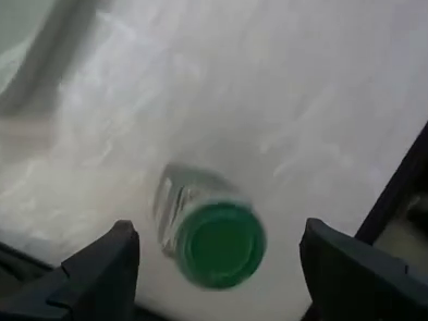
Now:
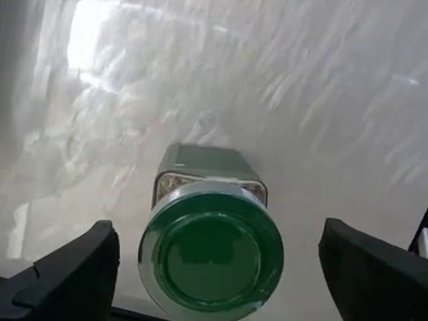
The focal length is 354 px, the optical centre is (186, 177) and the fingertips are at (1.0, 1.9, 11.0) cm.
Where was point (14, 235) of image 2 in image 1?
[27, 211]
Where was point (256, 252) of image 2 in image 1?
[250, 243]
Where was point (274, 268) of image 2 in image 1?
[259, 255]
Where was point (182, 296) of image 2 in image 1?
[201, 267]
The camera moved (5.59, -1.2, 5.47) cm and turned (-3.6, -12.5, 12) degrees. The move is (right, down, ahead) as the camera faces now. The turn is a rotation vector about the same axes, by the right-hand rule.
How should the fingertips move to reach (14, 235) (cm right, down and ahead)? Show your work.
Match in image 1: (27, 211)
Lens distortion: small
With the camera's turn undone = (27, 211) rotated by (3.6, 12.5, -12) degrees = (120, 209)
Parallax in x = 120 - 14 = 106 px
Pixels from centre = 120 - 186 = -66 px
Depth = (focal length · move right - pixels from centre · move ahead) / parallax = (354 · 5.59 - (-66) · 5.47) / 106 = (1978.86 - (-361.02)) / 106 = 2339.88 / 106 = 22.1 cm
Right of the camera = (x - centre x) · depth / focal length = (14 - 186) · 22.1 / 354 = -10.7 cm
Down from the camera = (y - centre y) · depth / focal length = (235 - 177) · 22.1 / 354 = 3.6 cm
From the fingertips = (right, down, depth) - fingertips = (-10.7, 3.6, 22.1) - (1.0, 1.9, 11.0) = (-11.7, 1.7, 11.1) cm
Between the fingers? no
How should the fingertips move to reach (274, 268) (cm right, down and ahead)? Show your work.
Match in image 1: (259, 255)
Lens distortion: small
With the camera's turn undone = (259, 255) rotated by (3.6, 12.5, -12) degrees = (357, 211)
Parallax in x = 357 - 274 = 83 px
Pixels from centre = 357 - 186 = 171 px
Depth = (focal length · move right - pixels from centre · move ahead) / parallax = (354 · 5.59 - 171 · 5.47) / 83 = (1978.86 - 935.37) / 83 = 1043.49 / 83 = 12.6 cm
Right of the camera = (x - centre x) · depth / focal length = (274 - 186) · 12.6 / 354 = 3.1 cm
Down from the camera = (y - centre y) · depth / focal length = (268 - 177) · 12.6 / 354 = 3.2 cm
From the fingertips = (right, down, depth) - fingertips = (3.1, 3.2, 12.6) - (1.0, 1.9, 11.0) = (2.1, 1.3, 1.6) cm
Between the fingers? maybe
